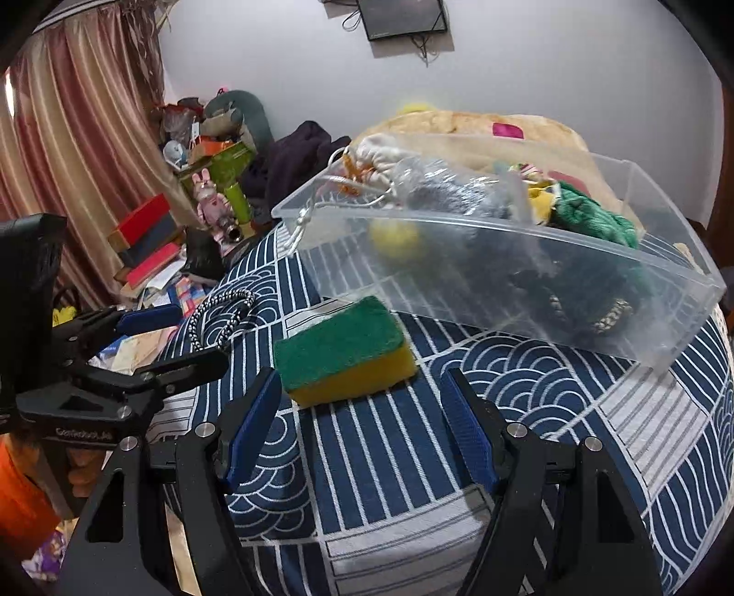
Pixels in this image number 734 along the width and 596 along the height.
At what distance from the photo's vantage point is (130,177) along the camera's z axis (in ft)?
3.741

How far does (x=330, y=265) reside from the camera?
0.546 feet

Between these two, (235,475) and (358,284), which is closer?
(235,475)

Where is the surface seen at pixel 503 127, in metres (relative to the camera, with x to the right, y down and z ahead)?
(0.366, -0.451, 0.548)

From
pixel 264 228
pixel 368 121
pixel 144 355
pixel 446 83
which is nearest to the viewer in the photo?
pixel 144 355

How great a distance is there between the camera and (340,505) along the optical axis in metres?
0.103

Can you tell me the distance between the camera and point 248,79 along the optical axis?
1.229m

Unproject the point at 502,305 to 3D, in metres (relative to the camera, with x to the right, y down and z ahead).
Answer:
(0.071, 0.000, 0.129)

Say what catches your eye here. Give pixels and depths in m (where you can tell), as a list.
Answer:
- green-topped yellow sponge [342,351]: 0.128 m
- white drawstring pouch [381,154]: 0.177 m
- yellow ball [395,234]: 0.125 m
- clear plastic bin [528,294]
- blue-and-white patterned cloth [528,413]: 0.111 m

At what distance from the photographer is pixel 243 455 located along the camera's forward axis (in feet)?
0.236

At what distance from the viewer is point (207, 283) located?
666mm

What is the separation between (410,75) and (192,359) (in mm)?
1542

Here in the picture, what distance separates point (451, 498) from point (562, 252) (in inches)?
4.36

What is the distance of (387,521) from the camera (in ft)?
0.309

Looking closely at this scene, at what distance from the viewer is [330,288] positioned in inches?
7.34

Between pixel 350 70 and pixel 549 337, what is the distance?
1597 millimetres

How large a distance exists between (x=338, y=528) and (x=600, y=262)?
15.6 cm

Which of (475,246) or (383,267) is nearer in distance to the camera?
(475,246)
